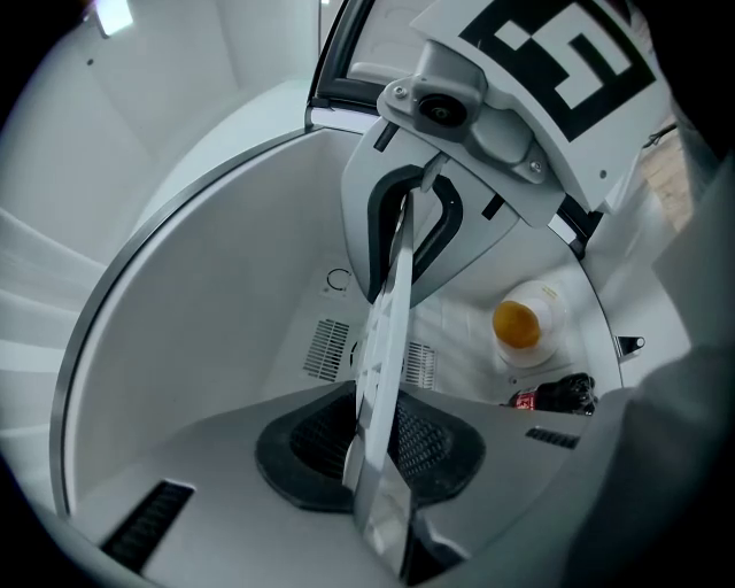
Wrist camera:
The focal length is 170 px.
shallower of the spot at pixel 209,333 and the orange-capped bottle at 519,326: the spot at pixel 209,333
the orange-capped bottle at 519,326 to the spot at pixel 218,267 straight line: 0.364 metres
which farther the spot at pixel 322,193 or the spot at pixel 314,314: the spot at pixel 314,314
line length the spot at pixel 322,193 to the spot at pixel 231,394: 0.269 metres
the spot at pixel 231,394 z distance from camera: 0.139 metres
viewer distance to the spot at pixel 456,214: 0.078 metres
